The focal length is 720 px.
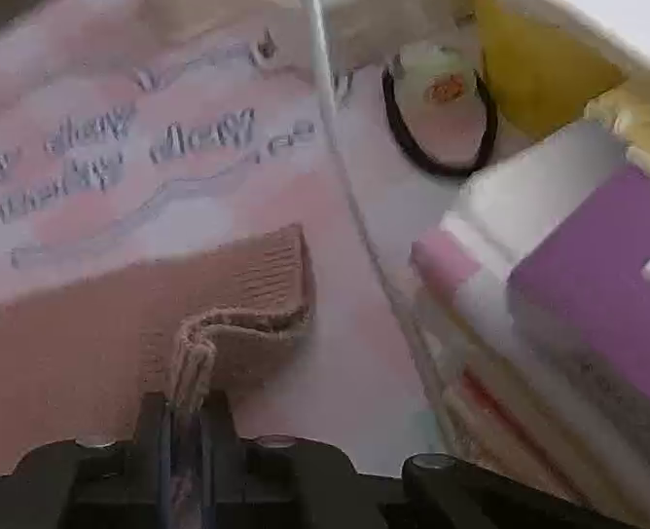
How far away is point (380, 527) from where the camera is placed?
0.075 metres

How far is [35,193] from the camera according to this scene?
0.247m

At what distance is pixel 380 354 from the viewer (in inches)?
7.17

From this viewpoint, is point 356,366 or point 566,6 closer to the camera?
point 566,6

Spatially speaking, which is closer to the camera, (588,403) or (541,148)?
(588,403)

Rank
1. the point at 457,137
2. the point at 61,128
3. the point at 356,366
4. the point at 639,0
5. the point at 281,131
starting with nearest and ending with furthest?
1. the point at 639,0
2. the point at 356,366
3. the point at 457,137
4. the point at 281,131
5. the point at 61,128

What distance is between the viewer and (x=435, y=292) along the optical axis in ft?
0.395

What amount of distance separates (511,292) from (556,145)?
39 millimetres

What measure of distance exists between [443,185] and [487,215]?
0.094 m

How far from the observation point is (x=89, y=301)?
0.186 meters

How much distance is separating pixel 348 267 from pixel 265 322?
0.108 ft

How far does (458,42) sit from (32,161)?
0.534ft

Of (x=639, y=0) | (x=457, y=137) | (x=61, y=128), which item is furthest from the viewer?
(x=61, y=128)

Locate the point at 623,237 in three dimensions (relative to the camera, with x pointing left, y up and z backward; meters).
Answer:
(-0.042, 0.003, -0.095)

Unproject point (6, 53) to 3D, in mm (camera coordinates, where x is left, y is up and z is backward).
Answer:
(150, 102, -313)

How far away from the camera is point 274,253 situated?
192mm

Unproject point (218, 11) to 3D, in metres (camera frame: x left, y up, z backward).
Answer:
(0.040, 0.101, -0.277)

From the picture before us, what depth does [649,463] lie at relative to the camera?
0.293 feet

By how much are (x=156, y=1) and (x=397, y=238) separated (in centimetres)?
14.9

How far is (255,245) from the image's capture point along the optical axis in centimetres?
19.3

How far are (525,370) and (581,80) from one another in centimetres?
10.9

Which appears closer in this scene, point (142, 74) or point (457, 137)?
point (457, 137)

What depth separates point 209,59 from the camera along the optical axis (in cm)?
27.0
